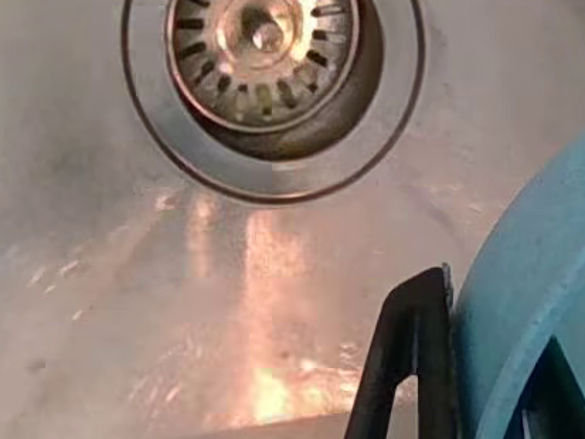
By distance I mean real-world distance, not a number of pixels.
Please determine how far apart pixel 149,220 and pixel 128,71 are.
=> 5.4 centimetres.
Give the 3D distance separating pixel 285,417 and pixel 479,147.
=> 13.8 centimetres.
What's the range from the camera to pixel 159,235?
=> 35.9 centimetres.
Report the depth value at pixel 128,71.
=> 34.7 centimetres.
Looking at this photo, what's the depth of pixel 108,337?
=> 35.9 centimetres.
